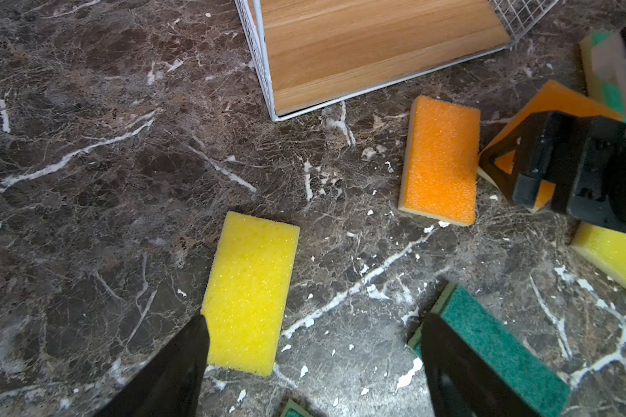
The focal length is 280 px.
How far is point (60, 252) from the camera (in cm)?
25.6
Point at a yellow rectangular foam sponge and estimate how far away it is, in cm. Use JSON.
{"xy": [251, 295], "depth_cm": 23.5}
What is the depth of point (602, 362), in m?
0.254
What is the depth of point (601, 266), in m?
0.265
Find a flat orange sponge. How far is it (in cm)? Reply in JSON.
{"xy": [439, 160], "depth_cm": 27.7}
